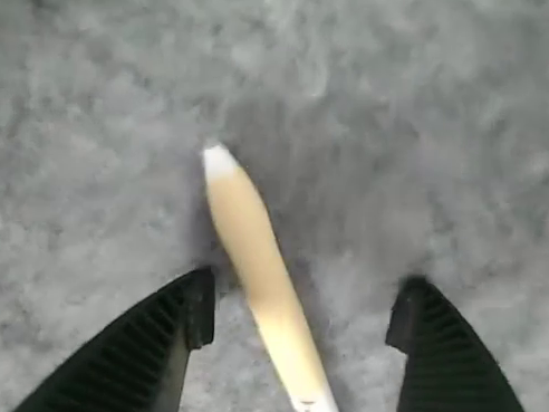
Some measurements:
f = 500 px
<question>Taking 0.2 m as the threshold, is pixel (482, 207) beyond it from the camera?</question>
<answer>nope</answer>
